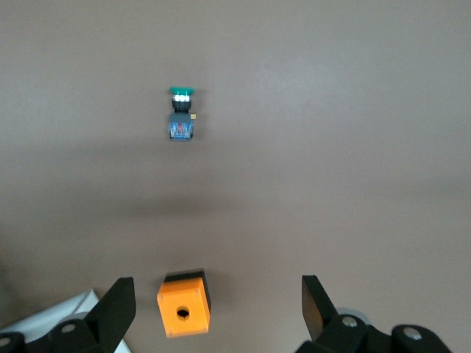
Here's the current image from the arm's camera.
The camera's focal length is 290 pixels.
**Question:** up or down in the cam view to aim at the orange box @ (182, 298)
a) down b) up
**Answer:** a

**Question:** up or down in the cam view to aim at the green cap @ (184, 91)
a) down b) up
**Answer:** b

**Question:** Suppose you drive the end effector forward by 12 centimeters. Would you still come up short of the green cap @ (184, 91)?
a) Yes b) No
**Answer:** a

**Question:** How far ahead along the tool axis is the orange box @ (182, 298) from the TCP?
a) 14.4 centimeters b) 28.3 centimeters
**Answer:** b

**Question:** How far across, left or right, is the orange box @ (182, 298) from the jaws?
a) 7.7 centimeters left b) 7.7 centimeters right
**Answer:** a

